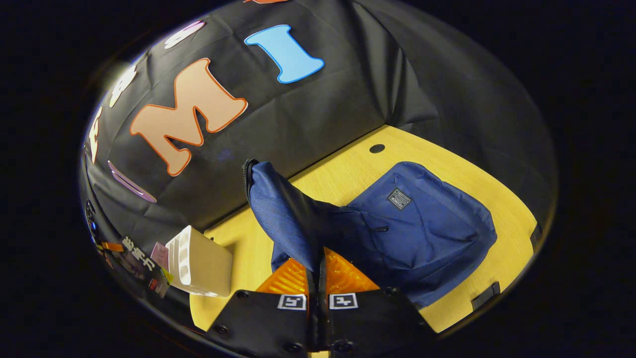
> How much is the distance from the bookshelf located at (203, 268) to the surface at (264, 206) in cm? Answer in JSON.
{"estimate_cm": 40.5}
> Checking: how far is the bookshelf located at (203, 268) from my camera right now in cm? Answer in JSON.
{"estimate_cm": 29.0}
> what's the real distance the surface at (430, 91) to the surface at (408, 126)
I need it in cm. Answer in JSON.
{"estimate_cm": 21.7}
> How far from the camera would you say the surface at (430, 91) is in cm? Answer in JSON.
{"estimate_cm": 40.7}
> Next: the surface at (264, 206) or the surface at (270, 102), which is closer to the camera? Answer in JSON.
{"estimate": "surface at (264, 206)"}
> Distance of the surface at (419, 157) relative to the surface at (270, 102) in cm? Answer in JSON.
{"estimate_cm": 46.0}
